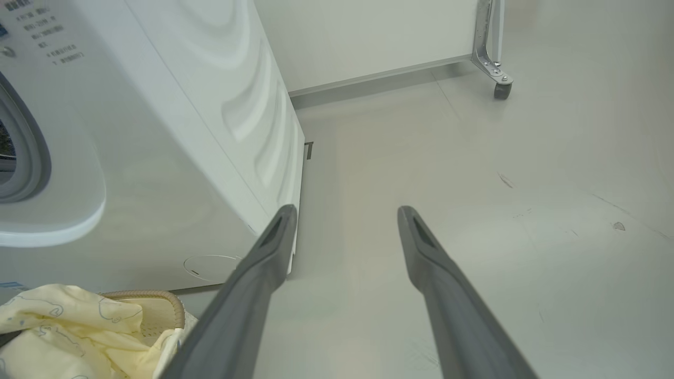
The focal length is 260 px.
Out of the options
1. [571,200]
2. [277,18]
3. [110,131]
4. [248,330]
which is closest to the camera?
[248,330]

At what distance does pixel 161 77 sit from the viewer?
240 millimetres

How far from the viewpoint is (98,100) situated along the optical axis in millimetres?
215

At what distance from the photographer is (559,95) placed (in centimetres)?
69.4

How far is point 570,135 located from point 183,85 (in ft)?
2.566

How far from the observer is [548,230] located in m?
0.457

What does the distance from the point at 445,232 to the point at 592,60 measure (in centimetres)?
83.8

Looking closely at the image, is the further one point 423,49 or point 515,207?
point 423,49

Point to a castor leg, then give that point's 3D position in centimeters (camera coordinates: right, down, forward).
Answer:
(497, 77), at (45.6, -37.9, 71.7)

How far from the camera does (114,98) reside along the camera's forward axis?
0.705 ft

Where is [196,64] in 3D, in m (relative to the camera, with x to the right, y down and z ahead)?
(-0.165, -0.172, 0.298)

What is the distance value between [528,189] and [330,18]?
67.2 cm

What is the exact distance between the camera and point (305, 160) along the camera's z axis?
77.8 cm

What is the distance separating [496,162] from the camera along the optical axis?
0.591 meters

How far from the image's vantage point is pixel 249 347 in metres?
0.066

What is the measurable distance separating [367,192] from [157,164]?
44.4 centimetres

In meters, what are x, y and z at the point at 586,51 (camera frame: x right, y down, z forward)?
(0.838, -0.535, 0.811)

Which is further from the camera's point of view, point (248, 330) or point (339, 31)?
point (339, 31)
